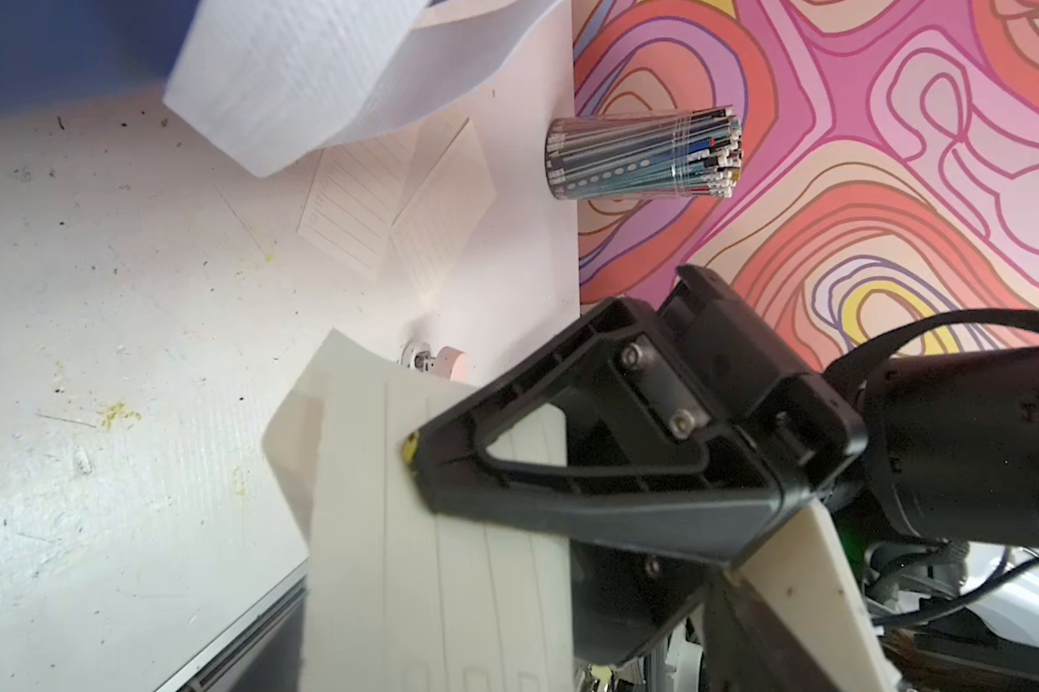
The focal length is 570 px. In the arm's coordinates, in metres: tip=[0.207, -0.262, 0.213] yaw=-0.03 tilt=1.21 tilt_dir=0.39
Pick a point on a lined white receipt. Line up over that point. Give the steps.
Lined white receipt: pixel (435, 620)
Where the gripper would land: (443, 574)
Gap right in the picture: about -0.006 m
Gap up in the picture: about -0.004 m
Picture right, in the arm's axes = (cos(yaw), sin(yaw)) = (cos(-0.03), sin(-0.03)) = (1.000, -0.030)
Picture up, in the arm's axes = (-sin(yaw), cos(yaw)) = (0.030, 1.000)
Move = gap right * picture right + gap up * picture up = -0.006 * (1.000, -0.030) + (-0.004) * (0.030, 1.000) = (-0.006, -0.004) m
Target = tip + move = (0.207, -0.262) + (-0.006, -0.004) = (0.201, -0.266) m
Length of the move = sqrt((-0.006)^2 + (-0.004)^2) = 0.007 m
Already lined up (within 0.02 m)? 0.007 < 0.02, so yes
